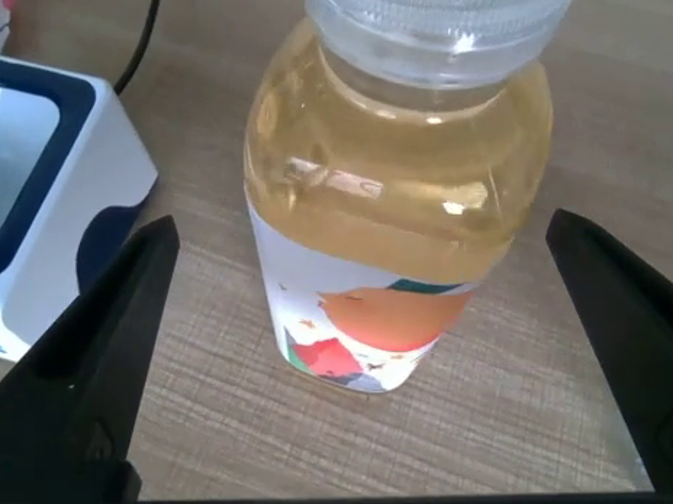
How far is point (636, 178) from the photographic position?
0.261 metres

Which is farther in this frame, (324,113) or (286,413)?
(286,413)

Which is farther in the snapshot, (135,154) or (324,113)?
(135,154)

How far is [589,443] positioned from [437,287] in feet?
0.505

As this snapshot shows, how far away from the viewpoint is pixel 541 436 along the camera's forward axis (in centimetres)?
20.0

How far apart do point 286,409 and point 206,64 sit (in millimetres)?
210

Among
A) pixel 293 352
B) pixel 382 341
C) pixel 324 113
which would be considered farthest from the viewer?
pixel 293 352

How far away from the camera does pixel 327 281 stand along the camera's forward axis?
0.103 metres

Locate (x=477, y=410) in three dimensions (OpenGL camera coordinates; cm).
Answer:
(6.0, -6.8, -20.3)

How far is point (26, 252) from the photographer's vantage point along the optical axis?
0.163 metres

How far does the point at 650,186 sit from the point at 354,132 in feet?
0.820

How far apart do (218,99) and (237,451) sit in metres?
0.192

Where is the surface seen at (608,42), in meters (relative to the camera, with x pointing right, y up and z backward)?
(0.174, 0.135, -0.305)

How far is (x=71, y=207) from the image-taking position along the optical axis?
181 mm

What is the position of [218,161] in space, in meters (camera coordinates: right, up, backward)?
(-0.064, 0.049, -0.253)

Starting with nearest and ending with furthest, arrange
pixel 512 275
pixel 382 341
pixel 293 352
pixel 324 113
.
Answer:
pixel 324 113, pixel 382 341, pixel 293 352, pixel 512 275

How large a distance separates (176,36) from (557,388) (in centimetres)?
29.3

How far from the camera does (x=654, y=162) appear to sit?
0.875ft

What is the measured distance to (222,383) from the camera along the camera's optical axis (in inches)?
7.90

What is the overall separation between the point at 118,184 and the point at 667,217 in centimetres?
27.6

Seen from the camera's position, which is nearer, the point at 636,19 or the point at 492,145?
the point at 492,145

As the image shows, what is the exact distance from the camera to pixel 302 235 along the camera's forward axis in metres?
0.090

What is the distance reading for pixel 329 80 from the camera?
0.248ft
